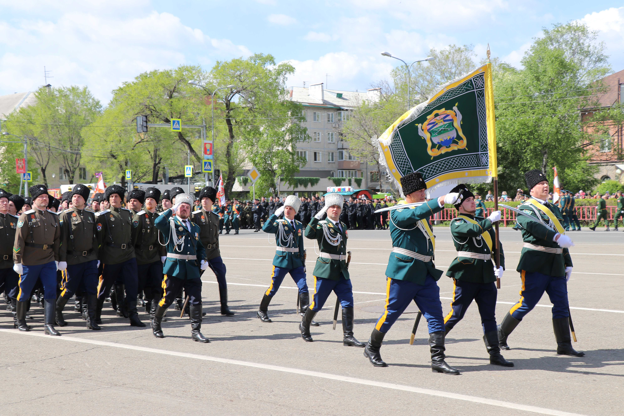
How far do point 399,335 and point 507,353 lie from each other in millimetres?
1466

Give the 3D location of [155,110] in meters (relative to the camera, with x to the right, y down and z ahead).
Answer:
(-13.28, -8.27, 50.75)

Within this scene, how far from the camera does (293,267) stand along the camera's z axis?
8.52 meters

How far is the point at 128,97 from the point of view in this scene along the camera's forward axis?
51.2 m

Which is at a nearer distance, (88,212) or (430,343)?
(430,343)

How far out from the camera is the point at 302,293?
852cm

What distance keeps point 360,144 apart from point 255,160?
10200 millimetres

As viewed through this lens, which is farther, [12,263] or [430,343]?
[12,263]

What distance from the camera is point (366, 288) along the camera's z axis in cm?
1127

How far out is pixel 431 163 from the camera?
692cm

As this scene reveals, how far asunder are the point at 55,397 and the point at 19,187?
2824 inches

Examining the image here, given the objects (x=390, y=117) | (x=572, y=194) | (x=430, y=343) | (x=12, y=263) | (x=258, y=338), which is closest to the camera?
(x=430, y=343)

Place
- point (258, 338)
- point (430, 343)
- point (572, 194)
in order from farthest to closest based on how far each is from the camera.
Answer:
point (572, 194) → point (258, 338) → point (430, 343)

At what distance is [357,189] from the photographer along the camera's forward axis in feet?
226

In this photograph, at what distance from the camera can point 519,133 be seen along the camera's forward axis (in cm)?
4394

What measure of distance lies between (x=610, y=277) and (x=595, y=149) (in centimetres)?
4081

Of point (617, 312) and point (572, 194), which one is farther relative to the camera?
point (572, 194)

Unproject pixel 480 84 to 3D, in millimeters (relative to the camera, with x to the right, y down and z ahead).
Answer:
(2014, -1471, 7137)

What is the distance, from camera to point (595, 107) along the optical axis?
47.2m

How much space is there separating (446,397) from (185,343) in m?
3.51

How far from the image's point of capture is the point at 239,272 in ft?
46.8

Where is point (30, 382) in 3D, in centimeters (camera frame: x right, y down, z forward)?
(-266, 164, 563)

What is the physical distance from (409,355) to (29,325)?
18.5ft
